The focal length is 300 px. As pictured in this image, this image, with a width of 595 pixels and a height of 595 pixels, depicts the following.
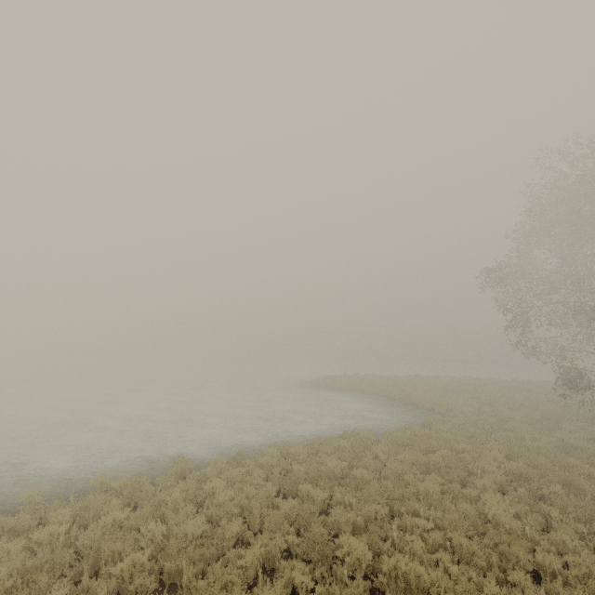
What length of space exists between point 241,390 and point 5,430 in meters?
15.3

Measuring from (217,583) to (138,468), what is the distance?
6785 millimetres

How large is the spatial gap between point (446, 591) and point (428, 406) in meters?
17.2

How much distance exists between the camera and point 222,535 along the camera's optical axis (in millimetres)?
6375

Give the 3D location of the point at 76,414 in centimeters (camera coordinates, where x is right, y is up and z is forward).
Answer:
(-1277, -675, 1720)

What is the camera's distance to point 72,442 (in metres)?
12.7

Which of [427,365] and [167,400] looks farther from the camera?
[427,365]

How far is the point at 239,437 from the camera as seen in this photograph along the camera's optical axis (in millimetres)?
13914

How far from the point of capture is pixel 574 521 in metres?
7.63

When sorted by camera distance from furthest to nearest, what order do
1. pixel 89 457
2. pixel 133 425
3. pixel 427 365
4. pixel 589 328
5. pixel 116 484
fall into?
pixel 427 365 → pixel 589 328 → pixel 133 425 → pixel 89 457 → pixel 116 484

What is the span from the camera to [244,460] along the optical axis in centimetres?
991

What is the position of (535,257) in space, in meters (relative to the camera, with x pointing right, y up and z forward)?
(20.39, 3.46, 25.44)

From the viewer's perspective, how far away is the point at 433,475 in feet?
30.8

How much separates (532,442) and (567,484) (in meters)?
4.30

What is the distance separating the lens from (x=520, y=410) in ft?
62.7

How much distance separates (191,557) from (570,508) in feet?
31.6

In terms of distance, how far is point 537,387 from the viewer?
31141mm

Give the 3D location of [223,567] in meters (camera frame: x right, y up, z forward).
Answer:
(-1.33, -4.87, 5.37)

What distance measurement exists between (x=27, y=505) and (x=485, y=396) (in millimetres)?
27272

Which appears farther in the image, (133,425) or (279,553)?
(133,425)

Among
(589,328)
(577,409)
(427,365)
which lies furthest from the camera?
(427,365)

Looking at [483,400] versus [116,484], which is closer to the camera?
[116,484]
